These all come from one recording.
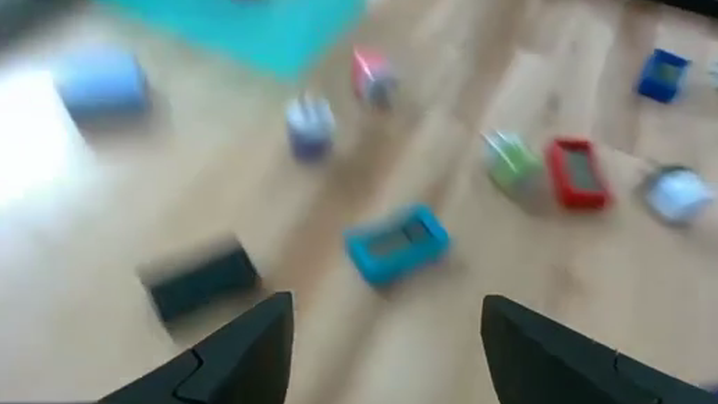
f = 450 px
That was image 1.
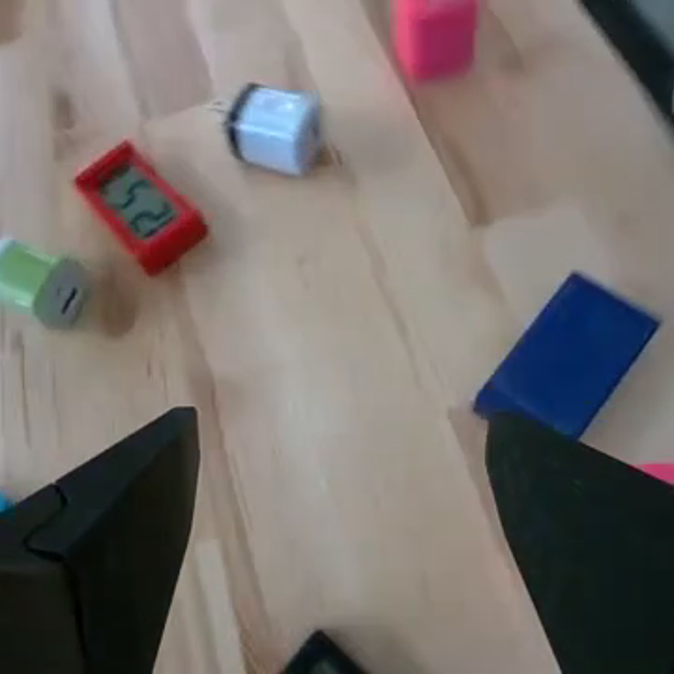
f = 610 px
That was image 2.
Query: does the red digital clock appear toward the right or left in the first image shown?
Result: Right.
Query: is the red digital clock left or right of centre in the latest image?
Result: Left.
